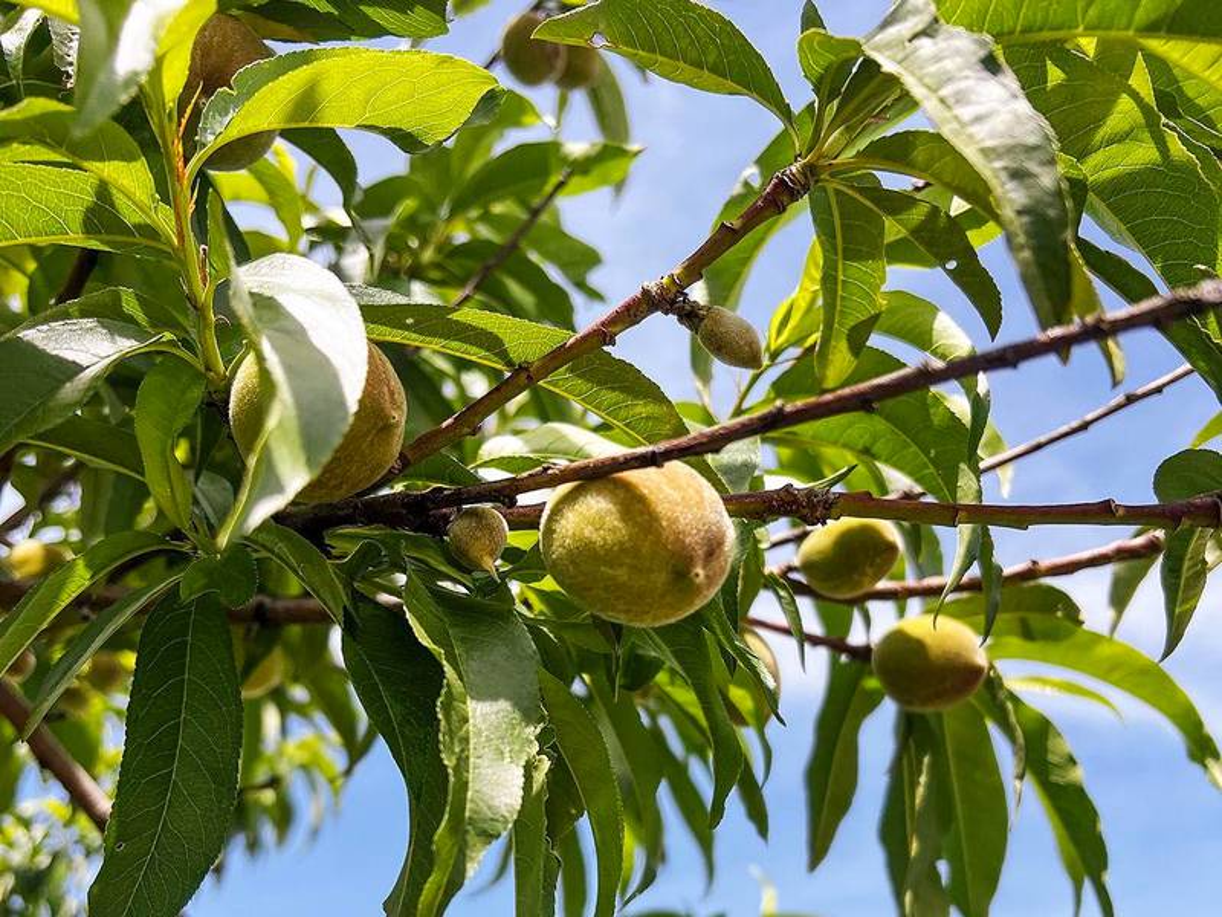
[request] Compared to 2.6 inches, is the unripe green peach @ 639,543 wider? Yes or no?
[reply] No.
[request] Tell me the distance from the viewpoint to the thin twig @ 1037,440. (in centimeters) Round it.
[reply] The depth is 54 centimeters.
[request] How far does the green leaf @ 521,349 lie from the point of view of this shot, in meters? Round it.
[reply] 0.44 meters.
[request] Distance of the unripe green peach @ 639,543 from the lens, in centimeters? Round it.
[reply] The camera is 41 centimeters from the unripe green peach @ 639,543.
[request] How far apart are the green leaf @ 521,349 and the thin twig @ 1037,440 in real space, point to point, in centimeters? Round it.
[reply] Best guess: 18 centimeters.
